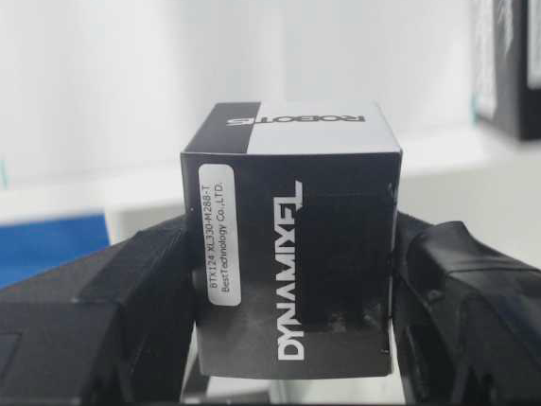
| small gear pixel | small gear not found |
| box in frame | true |
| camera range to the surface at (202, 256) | 14 centimeters |
